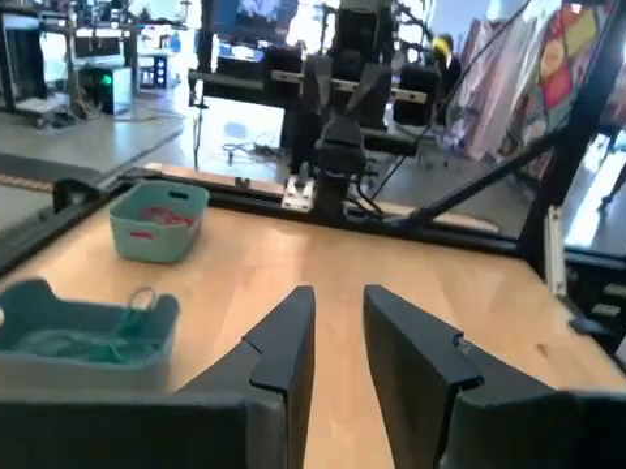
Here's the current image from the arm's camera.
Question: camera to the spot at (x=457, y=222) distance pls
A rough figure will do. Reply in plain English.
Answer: That's 844 mm.

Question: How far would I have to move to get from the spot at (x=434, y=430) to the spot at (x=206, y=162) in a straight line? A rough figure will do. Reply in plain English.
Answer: approx 3477 mm

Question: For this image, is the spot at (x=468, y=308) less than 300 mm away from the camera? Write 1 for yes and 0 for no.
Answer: 0

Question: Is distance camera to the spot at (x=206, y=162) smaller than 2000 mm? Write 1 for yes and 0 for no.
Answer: 0

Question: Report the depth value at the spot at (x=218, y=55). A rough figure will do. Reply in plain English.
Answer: Its depth is about 1264 mm.

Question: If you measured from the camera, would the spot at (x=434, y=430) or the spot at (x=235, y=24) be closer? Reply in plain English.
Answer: Closer: the spot at (x=434, y=430)

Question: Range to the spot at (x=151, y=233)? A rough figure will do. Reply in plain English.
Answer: Somewhere near 518 mm.

